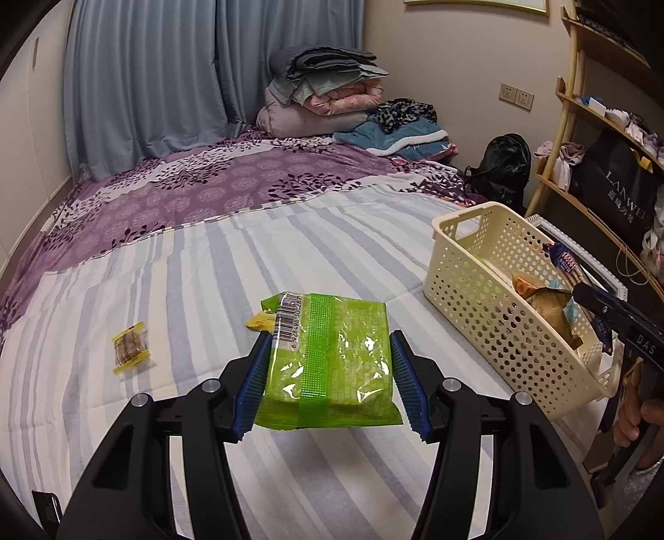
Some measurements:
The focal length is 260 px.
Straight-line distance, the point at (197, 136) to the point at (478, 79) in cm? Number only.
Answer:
148.5
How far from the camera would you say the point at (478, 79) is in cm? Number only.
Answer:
80.2
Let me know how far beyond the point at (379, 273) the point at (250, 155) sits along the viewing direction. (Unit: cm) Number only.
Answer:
64.4
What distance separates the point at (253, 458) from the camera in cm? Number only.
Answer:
17.5
